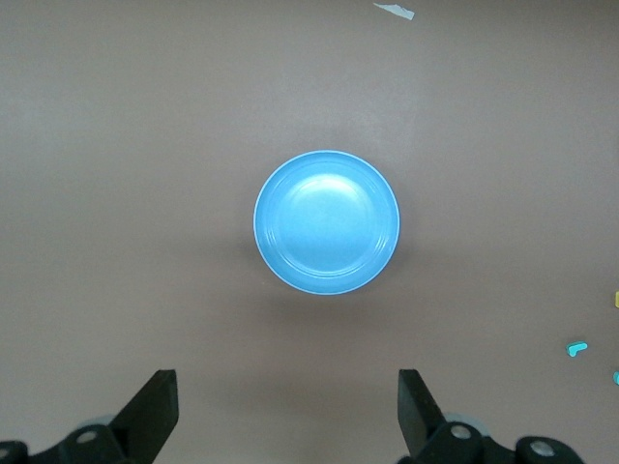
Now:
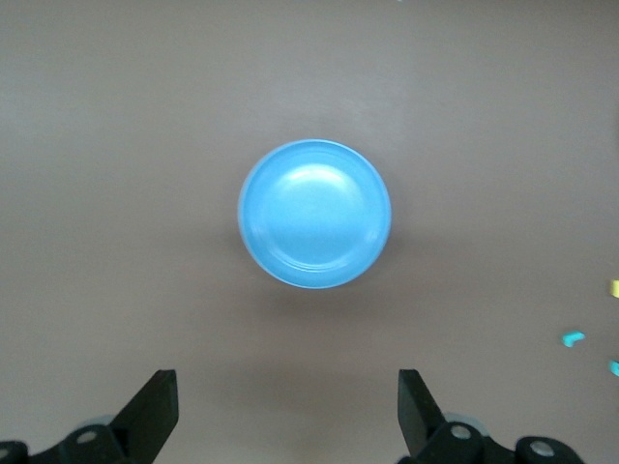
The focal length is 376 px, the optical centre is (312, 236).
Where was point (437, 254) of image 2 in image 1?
[444, 263]
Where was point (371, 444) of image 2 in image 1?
[377, 449]
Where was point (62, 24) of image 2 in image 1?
[89, 37]
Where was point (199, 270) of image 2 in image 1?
[212, 275]
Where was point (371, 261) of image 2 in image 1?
[381, 269]
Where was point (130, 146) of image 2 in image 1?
[149, 154]
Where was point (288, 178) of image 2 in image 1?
[302, 187]
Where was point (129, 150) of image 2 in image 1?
[147, 157]
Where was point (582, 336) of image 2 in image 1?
[586, 346]
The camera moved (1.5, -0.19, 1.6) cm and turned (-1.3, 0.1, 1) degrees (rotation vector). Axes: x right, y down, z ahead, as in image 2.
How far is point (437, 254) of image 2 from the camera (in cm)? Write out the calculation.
In image 1: (444, 263)
Lens distortion: small
With the camera's turn undone = (444, 263) rotated by (1.3, -0.1, -1) degrees = (443, 252)
Shift in x = 443 - 437 = 6 px, too small to triangulate
Estimated depth ≈ 51.6 cm
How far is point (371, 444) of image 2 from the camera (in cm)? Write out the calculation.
In image 1: (377, 449)
Lens distortion: small
With the camera's turn undone = (377, 449) rotated by (1.3, -0.1, -1) degrees = (379, 437)
Shift in x = 379 - 371 = 8 px, too small to triangulate
Estimated depth ≈ 57.7 cm
